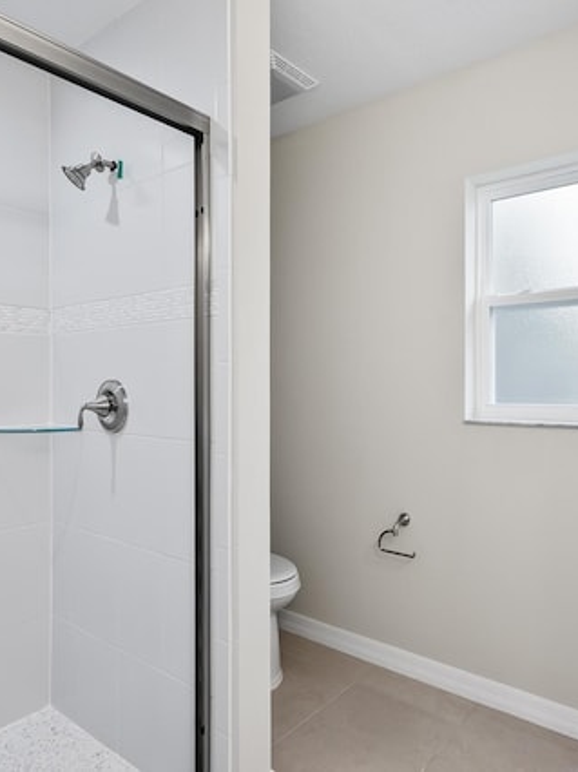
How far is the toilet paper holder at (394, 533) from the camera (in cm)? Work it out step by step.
Endpoints: (402, 511), (402, 558)
True size: about 20.5 cm
Size in the image = 558 - 511 = 47 px
Focal length: about 520 px
Distance from the camera = focal length * true size / size in the image = 520 * 20.5 / 47 = 226.8 cm
